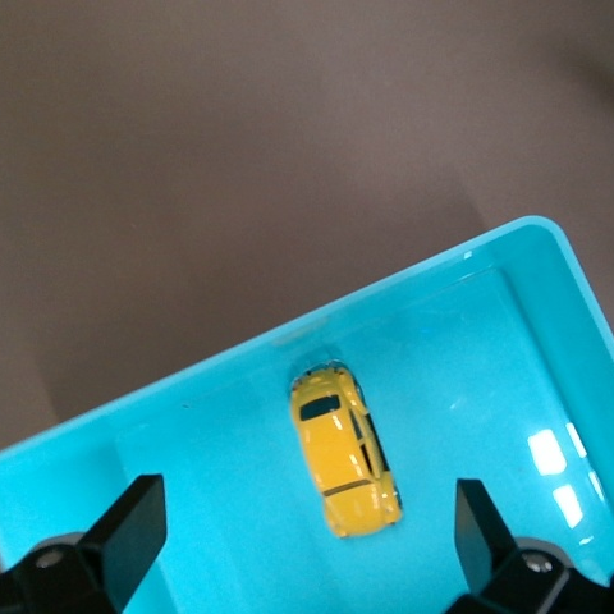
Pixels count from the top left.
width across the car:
46mm
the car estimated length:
106mm
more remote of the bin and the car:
the car
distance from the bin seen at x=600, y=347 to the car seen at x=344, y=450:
154mm
